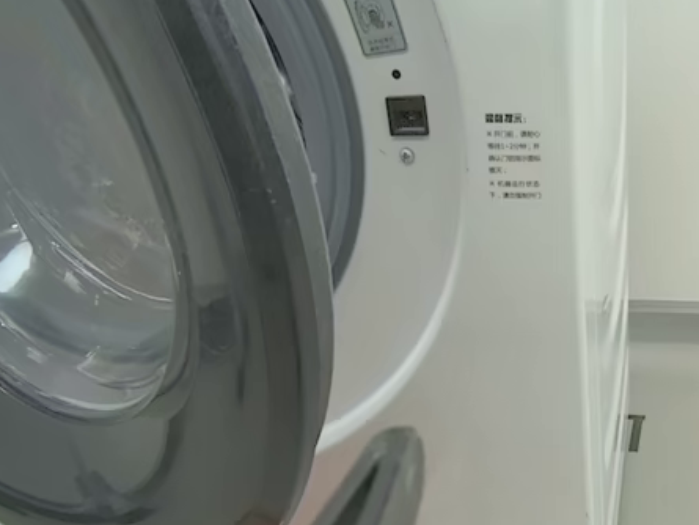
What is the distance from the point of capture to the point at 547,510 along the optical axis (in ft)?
1.61

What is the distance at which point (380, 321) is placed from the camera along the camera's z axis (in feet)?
1.62

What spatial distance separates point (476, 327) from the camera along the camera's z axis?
45.3 centimetres

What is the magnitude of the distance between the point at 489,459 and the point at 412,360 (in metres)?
0.08

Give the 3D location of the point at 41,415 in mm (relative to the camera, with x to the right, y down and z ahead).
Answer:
(-183, 95, 515)

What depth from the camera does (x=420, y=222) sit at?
0.46 meters

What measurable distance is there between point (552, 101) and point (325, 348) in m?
0.17

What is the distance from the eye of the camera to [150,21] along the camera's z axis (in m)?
0.27

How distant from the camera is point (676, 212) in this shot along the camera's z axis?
1.00 m

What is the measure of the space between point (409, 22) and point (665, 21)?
2.055 feet

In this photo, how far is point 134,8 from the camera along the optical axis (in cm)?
27.6

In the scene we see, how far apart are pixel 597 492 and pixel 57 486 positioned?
337mm

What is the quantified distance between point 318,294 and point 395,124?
0.551ft

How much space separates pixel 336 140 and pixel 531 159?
0.11m

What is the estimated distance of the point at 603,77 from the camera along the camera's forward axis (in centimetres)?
43.2

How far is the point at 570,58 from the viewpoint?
0.38 meters

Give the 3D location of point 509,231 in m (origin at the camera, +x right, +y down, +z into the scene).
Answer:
(0.086, -0.017, 0.423)

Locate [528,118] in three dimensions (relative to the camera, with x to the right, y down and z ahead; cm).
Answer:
(9.0, -7.3, 39.6)
